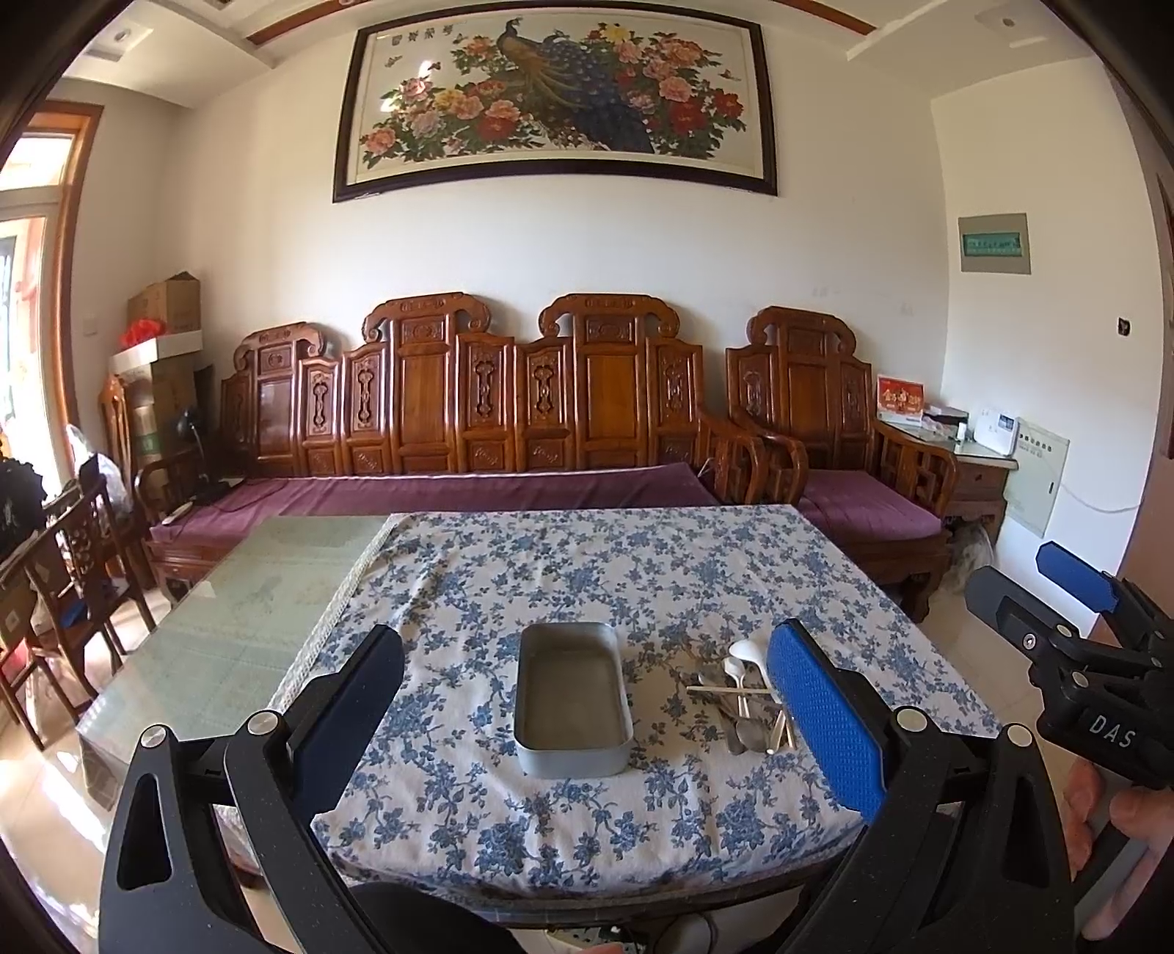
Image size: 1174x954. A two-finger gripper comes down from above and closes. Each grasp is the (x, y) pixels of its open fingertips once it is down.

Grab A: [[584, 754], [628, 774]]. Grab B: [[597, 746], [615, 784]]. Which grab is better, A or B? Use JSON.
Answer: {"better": "B", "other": "slips"}

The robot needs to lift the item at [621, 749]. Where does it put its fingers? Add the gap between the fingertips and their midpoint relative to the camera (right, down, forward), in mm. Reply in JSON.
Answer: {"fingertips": [[554, 749], [567, 788]], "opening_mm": 54, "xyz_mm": [-26, 273, 400]}

